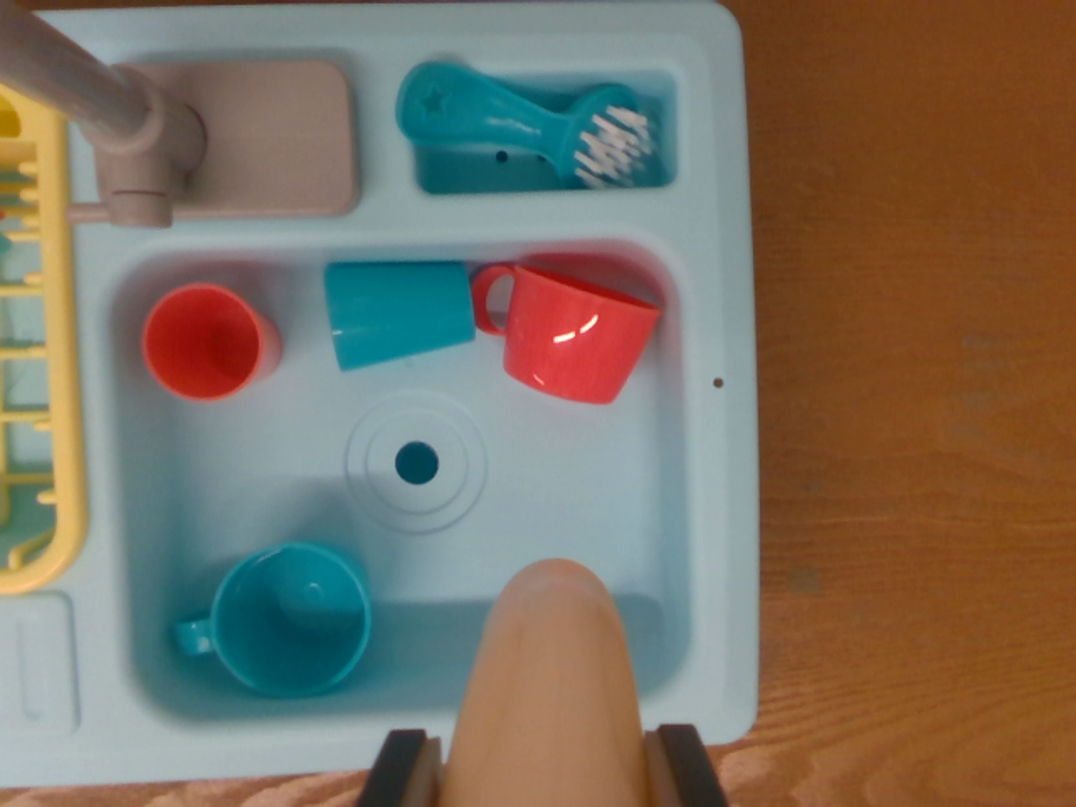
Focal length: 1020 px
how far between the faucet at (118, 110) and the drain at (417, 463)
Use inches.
Around 7.4 in
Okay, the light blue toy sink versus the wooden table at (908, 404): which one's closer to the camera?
The light blue toy sink
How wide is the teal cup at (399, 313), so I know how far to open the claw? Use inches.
Around 1.4 in
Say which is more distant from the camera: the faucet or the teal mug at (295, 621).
The teal mug
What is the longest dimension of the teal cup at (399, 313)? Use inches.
Around 2.1 in
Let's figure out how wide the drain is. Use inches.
Around 0.7 in
